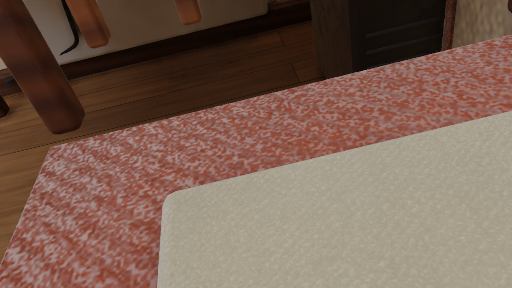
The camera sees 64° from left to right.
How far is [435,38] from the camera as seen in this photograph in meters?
0.900

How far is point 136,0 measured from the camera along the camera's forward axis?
1487 millimetres

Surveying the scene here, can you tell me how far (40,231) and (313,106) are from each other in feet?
0.805

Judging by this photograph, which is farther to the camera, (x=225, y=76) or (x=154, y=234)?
(x=225, y=76)

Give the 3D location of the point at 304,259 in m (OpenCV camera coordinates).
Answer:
(0.026, 0.062, 0.219)

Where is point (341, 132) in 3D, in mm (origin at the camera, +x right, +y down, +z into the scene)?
(69, -9, 335)

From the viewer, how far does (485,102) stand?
0.327 m

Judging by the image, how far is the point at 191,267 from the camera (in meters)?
0.230

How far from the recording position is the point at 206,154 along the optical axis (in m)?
0.348

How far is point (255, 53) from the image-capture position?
1.537m

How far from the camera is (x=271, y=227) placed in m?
0.240

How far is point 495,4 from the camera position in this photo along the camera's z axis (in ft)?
2.272

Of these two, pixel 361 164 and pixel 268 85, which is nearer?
pixel 361 164

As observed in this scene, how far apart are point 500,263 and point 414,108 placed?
16.8 cm

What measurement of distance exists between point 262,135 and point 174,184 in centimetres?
8.5

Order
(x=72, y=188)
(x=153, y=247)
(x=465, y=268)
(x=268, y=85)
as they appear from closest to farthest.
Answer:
(x=465, y=268), (x=153, y=247), (x=72, y=188), (x=268, y=85)

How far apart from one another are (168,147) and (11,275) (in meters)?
0.151

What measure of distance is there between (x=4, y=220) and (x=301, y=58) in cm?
102.7

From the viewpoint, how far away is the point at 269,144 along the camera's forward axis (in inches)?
13.44

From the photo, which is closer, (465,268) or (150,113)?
(465,268)

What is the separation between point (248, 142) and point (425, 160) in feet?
0.478

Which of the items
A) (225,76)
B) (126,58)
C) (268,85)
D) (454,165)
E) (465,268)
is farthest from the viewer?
(126,58)

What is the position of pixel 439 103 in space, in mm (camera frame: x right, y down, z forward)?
(151, -33, 338)
